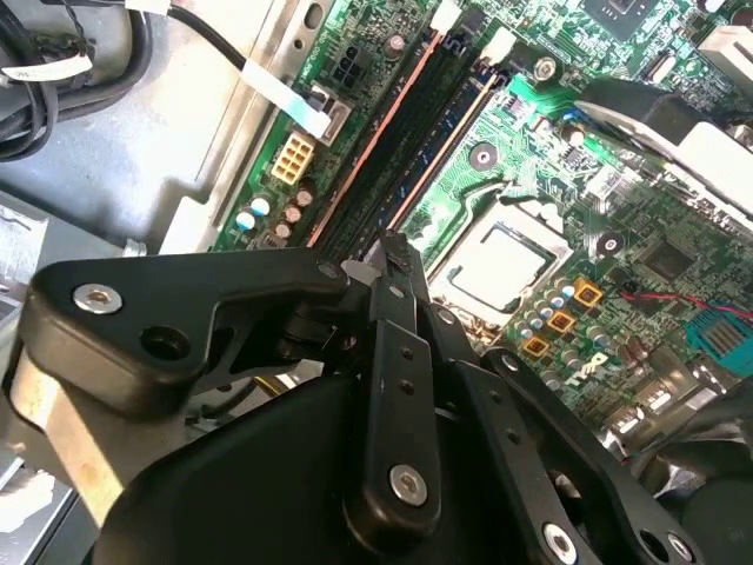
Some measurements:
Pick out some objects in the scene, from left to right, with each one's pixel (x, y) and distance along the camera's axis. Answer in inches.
1. black cable: [35, 130], 7.0 in
2. black cable: [84, 101], 7.4 in
3. black cable: [234, 59], 6.6 in
4. black cable: [245, 392], 10.8 in
5. green motherboard: [626, 265], 8.6 in

